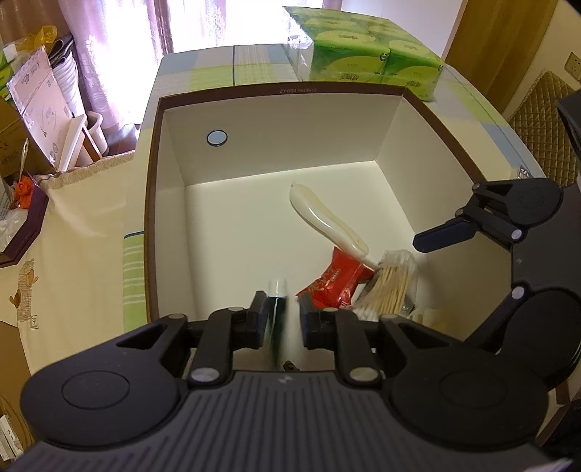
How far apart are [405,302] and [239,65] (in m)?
0.48

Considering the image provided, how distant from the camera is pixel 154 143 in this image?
0.17 m

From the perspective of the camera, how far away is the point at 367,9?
2.813 feet

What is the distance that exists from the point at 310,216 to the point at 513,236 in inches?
7.49

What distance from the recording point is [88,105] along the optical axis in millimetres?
1121

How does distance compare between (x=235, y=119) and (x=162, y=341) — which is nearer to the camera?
(x=162, y=341)

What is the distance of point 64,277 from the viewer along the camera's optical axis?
472mm

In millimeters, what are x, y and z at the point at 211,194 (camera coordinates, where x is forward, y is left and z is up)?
(282, 79, 38)

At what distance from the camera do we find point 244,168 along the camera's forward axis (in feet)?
0.94

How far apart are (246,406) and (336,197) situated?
10.40 inches

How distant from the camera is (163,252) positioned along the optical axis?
14.7 centimetres

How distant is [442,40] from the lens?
0.56 meters

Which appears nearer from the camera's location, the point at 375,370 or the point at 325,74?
the point at 375,370

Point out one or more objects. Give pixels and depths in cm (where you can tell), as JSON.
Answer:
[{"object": "box", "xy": [153, 203], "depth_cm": 14.3}, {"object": "blurred lip gel tube", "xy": [278, 301]}]

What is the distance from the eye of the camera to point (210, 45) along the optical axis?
1130 millimetres

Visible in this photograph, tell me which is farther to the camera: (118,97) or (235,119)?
(118,97)

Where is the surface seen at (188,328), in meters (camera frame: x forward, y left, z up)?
(0.088, 0.035, -0.035)

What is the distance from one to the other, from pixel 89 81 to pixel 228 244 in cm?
152.0
